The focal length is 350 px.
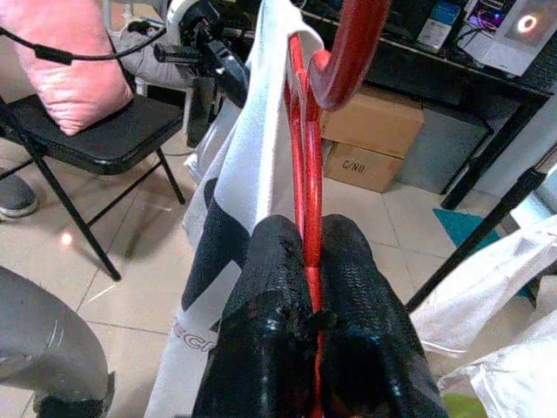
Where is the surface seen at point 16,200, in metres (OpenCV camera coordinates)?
(-0.856, -0.012, 1.141)

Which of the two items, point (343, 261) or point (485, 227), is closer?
point (343, 261)

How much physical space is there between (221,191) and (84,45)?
92.5cm

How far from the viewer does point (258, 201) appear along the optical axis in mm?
133

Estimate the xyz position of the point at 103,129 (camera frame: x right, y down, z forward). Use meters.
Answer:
(-0.471, -0.203, 0.943)

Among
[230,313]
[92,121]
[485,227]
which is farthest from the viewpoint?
[92,121]

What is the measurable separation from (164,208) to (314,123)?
4.284 feet

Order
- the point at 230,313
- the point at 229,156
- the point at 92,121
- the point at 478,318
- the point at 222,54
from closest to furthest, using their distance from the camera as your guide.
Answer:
the point at 230,313 < the point at 229,156 < the point at 222,54 < the point at 478,318 < the point at 92,121

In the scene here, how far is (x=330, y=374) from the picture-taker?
6.3 centimetres

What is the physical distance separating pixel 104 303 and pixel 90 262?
159mm

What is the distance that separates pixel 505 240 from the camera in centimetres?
51.0

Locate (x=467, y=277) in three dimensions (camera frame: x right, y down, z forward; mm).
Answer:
(288, 111, 526)

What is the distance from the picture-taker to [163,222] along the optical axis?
1.26 meters

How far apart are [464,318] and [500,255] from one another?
106 mm

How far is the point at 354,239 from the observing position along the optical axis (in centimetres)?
7.9

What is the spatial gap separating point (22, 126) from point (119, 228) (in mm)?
446

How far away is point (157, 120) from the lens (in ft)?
3.43

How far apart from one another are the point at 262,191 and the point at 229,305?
0.07 meters

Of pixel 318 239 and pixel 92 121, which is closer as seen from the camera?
pixel 318 239

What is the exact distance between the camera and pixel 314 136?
91mm

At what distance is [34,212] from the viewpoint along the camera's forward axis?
1.14m

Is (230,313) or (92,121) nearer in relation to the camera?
(230,313)

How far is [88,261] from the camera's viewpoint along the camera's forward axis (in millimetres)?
1058
